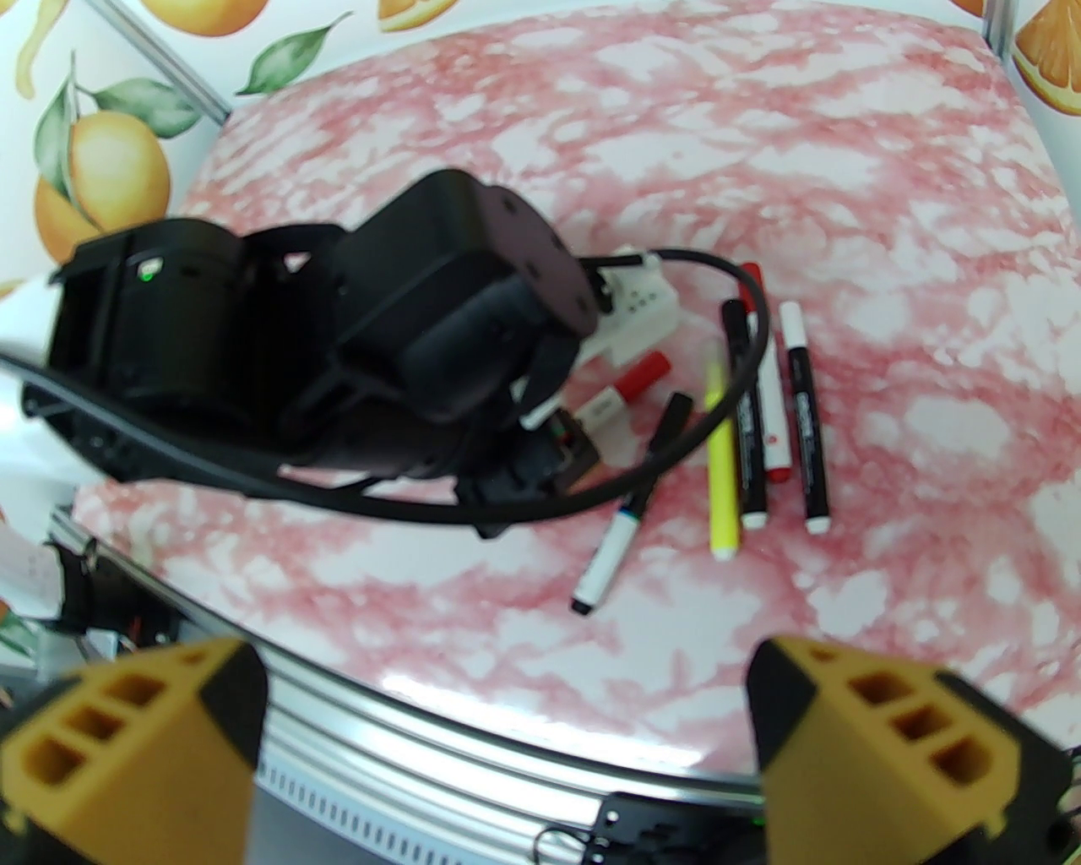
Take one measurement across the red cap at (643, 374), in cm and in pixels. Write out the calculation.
Actual span ≈ 3.7 cm
Endpoints: (620, 393), (665, 357)
Span in pixels = sqrt((665 - 620)^2 + (393 - 357)^2) = 58 px
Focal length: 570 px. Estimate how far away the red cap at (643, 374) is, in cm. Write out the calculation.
Depth = focal length * actual span / span in pixels = 570 * 3.7 / 58 = 36.4 cm
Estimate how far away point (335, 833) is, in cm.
31.9
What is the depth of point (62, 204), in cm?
58.2
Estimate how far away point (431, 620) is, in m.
0.355
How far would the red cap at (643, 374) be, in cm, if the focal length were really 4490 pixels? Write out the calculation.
Depth = focal length * actual span / span in pixels = 4490 * 3.7 / 58 = 286.4 cm
